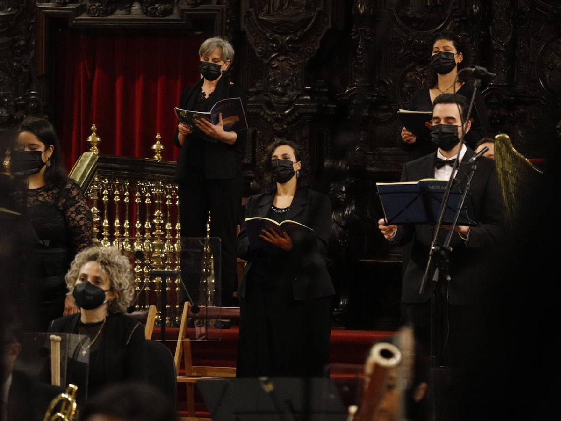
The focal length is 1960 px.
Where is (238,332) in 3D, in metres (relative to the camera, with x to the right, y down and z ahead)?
(-0.28, 0.80, 12.75)

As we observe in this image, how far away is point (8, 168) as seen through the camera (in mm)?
1924

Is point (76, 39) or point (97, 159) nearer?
point (97, 159)

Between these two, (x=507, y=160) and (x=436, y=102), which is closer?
(x=507, y=160)

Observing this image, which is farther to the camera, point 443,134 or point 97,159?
point 97,159

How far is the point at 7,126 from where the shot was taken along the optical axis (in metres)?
19.0

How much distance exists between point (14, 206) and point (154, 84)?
18.1 meters

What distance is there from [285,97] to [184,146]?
3973 mm

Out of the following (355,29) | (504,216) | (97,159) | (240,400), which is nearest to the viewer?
(504,216)

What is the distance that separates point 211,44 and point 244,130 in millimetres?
607

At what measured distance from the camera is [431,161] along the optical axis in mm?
9970

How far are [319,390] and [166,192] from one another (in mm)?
12234

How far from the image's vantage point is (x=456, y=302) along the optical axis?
7.29m

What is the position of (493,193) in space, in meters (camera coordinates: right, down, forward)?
(1.05, -0.08, 9.64)

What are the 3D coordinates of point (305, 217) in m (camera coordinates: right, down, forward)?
(0.14, 0.04, 10.67)

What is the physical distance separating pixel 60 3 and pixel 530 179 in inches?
690

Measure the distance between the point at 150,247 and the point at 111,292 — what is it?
435cm

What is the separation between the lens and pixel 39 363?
4335 millimetres

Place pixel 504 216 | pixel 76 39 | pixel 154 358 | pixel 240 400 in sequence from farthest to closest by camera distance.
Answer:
pixel 76 39, pixel 154 358, pixel 240 400, pixel 504 216

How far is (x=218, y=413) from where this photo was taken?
192 inches

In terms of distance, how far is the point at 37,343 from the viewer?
2730 mm

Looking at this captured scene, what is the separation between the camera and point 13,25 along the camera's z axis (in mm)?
19292

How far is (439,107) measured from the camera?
994 centimetres
